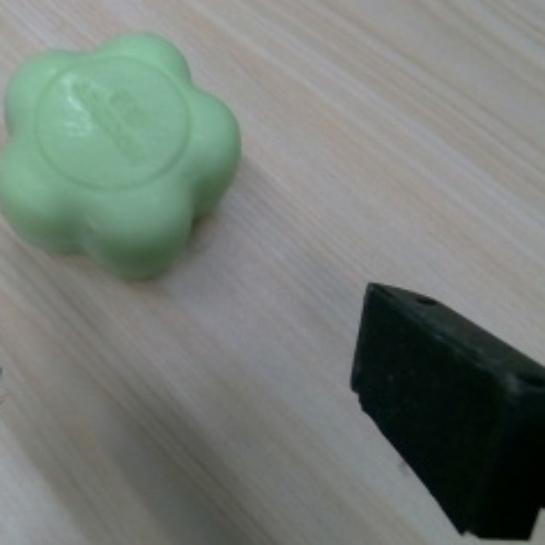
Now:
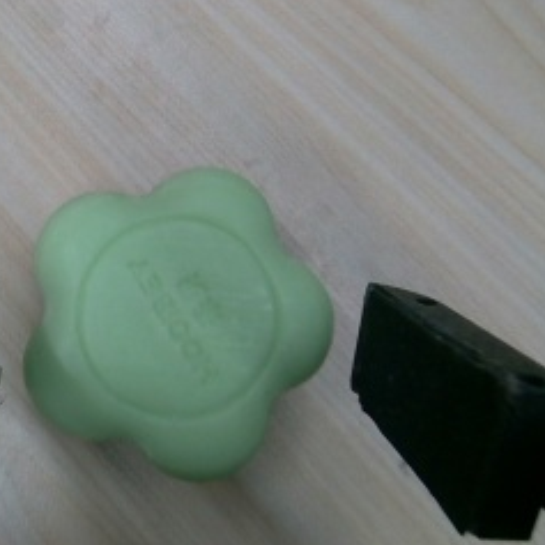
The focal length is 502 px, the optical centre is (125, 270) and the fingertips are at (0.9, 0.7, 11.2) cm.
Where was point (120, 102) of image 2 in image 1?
[78, 32]
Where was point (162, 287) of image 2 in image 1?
[99, 101]
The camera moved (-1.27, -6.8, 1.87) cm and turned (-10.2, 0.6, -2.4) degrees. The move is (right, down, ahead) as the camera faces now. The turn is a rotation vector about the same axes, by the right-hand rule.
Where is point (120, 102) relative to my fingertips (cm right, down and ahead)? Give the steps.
Match in image 1: (78, 32)
Lens distortion: small
With the camera's turn undone = (78, 32) rotated by (10.2, -0.6, 2.4) degrees = (80, -91)
Shift in y = -91 − 102 = -193 px
Pixels from centre = -91 − 270 = -361 px
Depth = (focal length × move down − pixels from centre × move ahead) ÷ shift = (502 × (-6.8) − (-361) × 1.87) ÷ (-193) = (-3413.6 − (-675.07)) ÷ (-193) = -2738.53 ÷ (-193) = 14.2 cm
Right of the camera = (x − centre x) × depth ÷ focal length = (120 − 125) × 14.2 ÷ 502 = -0.1 cm
Down from the camera = (y − centre y) × depth ÷ focal length = (102 − 270) × 14.2 ÷ 502 = -4.8 cm
From the fingertips = (right, down, depth) − fingertips = (-0.1, -4.8, 14.2) − (0.9, 0.7, 11.2) = (-1.0, -5.5, 3.0) cm
Between the fingers? no
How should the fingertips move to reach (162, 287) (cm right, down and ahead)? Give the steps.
Match in image 1: (99, 101)
Lens distortion: small
With the camera's turn undone = (99, 101) rotated by (10.2, -0.6, 2.4) degrees = (101, -7)
Shift in y = -7 − 287 = -294 px
Pixels from centre = -7 − 270 = -277 px
Depth = (focal length × move down − pixels from centre × move ahead) ÷ shift = (502 × (-6.8) − (-277) × 1.87) ÷ (-294) = (-3413.6 − (-517.99)) ÷ (-294) = -2895.61 ÷ (-294) = 9.8 cm
Right of the camera = (x − centre x) × depth ÷ focal length = (162 − 125) × 9.8 ÷ 502 = 0.7 cm
Down from the camera = (y − centre y) × depth ÷ focal length = (287 − 270) × 9.8 ÷ 502 = 0.3 cm
From the fingertips = (right, down, depth) − fingertips = (0.7, 0.3, 9.8) − (0.9, 0.7, 11.2) = (-0.2, -0.4, -1.4) cm
Between the fingers? yes
